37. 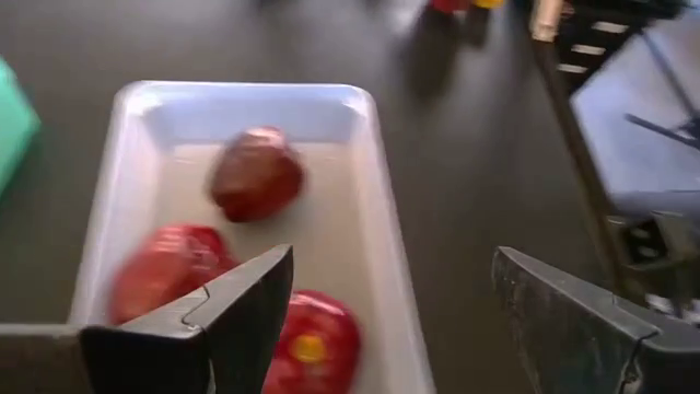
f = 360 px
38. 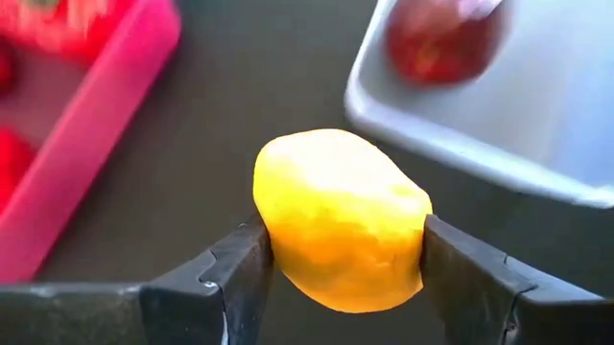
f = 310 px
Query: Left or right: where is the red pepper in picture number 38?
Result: left
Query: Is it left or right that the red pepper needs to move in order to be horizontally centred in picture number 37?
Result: right
